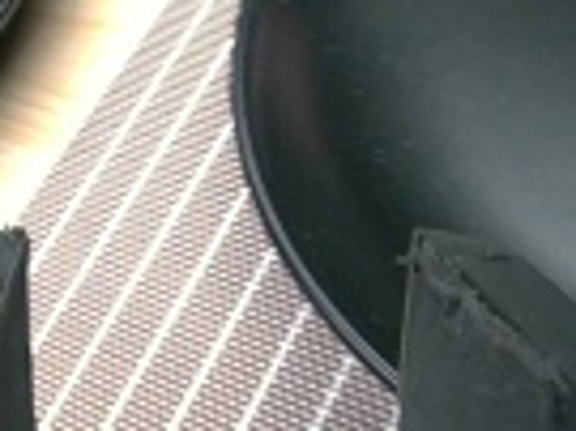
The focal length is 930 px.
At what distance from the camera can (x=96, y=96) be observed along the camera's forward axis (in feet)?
0.773

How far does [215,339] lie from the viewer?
18.8 centimetres

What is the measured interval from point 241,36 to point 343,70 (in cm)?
2.5

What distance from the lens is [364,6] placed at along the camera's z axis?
0.704 feet

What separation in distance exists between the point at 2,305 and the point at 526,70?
15.4 cm

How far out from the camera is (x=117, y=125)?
0.746 ft

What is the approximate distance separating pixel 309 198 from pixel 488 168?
0.042m

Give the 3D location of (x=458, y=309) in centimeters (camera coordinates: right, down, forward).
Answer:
(1.6, 0.9, 9.1)

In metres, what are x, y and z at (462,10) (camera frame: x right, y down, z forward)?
(0.038, -0.046, 0.218)

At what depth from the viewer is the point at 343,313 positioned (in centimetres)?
15.5

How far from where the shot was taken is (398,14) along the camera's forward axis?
8.49 inches

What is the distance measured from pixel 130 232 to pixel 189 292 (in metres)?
0.023

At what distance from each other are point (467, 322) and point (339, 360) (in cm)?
9.4

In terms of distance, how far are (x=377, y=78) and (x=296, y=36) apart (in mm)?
20

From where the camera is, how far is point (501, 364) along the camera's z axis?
0.084 metres

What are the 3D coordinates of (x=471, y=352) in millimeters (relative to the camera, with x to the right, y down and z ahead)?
(16, 13, 88)

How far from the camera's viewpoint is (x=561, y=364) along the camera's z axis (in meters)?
0.078

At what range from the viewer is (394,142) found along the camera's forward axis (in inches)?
7.85
